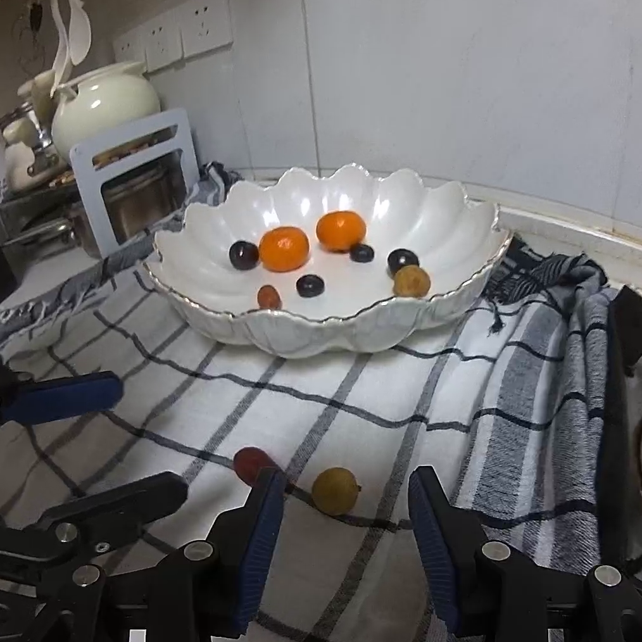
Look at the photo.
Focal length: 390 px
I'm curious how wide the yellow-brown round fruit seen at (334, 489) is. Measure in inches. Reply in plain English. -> Approximately 0.9 in.
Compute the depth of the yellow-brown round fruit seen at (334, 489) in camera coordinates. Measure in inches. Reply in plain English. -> The camera is 6.9 in from the yellow-brown round fruit seen at (334, 489).
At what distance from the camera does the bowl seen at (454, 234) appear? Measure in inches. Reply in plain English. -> That's 12.9 in.
